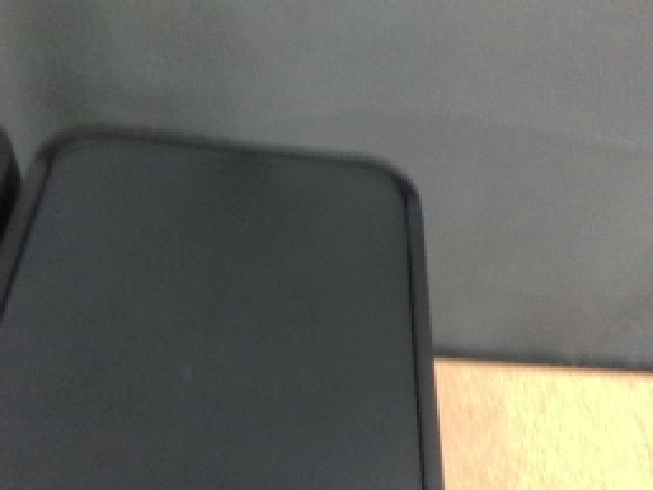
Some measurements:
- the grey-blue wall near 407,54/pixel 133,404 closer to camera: pixel 133,404
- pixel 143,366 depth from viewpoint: 19.6 centimeters
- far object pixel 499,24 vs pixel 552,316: pixel 552,316
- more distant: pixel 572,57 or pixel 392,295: pixel 572,57
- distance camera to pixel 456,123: 44.1 centimeters
